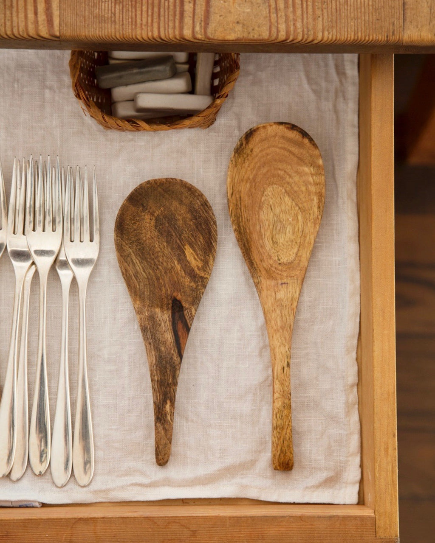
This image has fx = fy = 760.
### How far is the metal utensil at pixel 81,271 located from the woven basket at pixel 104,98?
About 0.119 meters

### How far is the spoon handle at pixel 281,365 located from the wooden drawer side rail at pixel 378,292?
About 0.075 meters

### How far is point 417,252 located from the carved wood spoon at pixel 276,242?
About 0.146 meters

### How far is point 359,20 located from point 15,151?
About 0.235 meters

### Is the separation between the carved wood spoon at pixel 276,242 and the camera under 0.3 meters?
No

